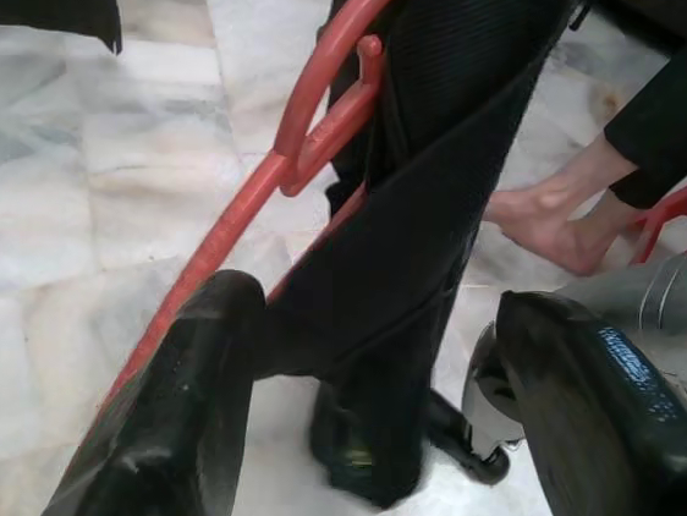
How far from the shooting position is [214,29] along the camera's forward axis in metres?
1.118

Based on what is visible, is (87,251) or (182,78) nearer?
(87,251)

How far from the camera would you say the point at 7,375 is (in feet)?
2.377

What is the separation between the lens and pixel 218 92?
3.406ft

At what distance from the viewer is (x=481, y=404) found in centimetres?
51.9

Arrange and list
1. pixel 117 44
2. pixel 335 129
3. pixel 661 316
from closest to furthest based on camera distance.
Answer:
pixel 335 129
pixel 661 316
pixel 117 44

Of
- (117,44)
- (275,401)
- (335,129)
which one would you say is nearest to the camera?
(335,129)

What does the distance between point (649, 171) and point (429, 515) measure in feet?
2.185

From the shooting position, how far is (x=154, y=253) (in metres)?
0.858

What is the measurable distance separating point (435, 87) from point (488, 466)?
747 mm

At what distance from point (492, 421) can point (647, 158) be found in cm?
57.7

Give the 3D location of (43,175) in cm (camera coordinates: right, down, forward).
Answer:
(-54.3, -14.9, 88.4)

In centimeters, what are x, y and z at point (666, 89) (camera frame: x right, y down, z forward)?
(53.2, -27.7, 80.8)

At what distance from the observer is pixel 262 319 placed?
94mm

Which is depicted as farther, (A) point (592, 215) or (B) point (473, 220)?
(A) point (592, 215)

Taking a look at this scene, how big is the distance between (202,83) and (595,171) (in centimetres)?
79.3

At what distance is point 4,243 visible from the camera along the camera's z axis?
81.7 centimetres

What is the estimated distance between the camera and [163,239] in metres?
0.874

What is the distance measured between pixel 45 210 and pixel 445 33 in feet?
3.032

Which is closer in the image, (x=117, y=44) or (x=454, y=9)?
(x=454, y=9)

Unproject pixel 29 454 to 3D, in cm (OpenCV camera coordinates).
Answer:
(-43.6, 27.3, 68.3)

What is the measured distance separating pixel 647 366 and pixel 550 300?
0.073 ft

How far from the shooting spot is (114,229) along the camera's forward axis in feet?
2.837
